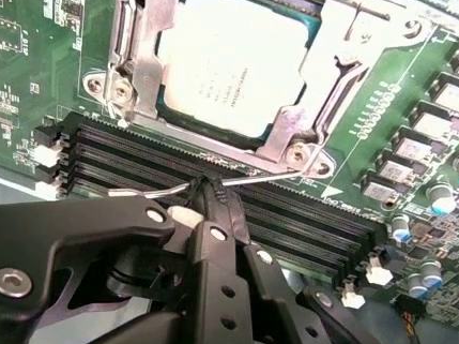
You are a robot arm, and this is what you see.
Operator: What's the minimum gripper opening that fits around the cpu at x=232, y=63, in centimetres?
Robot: 4.9
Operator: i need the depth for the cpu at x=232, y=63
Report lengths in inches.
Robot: 5.4
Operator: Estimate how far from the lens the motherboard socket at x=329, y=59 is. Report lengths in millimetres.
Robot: 132
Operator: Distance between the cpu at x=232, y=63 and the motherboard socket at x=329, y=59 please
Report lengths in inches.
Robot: 1.2
